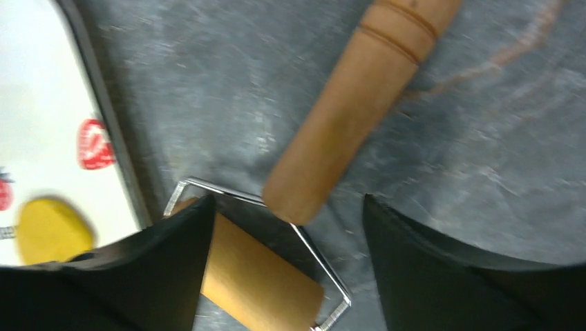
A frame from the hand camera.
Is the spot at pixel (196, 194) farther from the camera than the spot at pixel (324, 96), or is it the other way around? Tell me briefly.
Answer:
The spot at pixel (196, 194) is the more distant one.
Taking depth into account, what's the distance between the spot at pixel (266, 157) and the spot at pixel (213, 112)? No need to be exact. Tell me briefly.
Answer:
roughly 4 cm
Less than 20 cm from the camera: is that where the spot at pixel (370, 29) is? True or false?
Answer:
true
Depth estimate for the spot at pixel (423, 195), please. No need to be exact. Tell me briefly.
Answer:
I'd say 15 cm.
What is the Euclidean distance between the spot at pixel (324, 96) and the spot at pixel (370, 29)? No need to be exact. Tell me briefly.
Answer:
Straight line: 3 cm.
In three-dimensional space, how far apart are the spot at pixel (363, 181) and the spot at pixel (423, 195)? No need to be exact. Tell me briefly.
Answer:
They're about 3 cm apart.
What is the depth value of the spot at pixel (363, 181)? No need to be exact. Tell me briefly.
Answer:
The depth is 16 cm.
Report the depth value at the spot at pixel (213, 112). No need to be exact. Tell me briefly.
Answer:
17 cm, roughly.
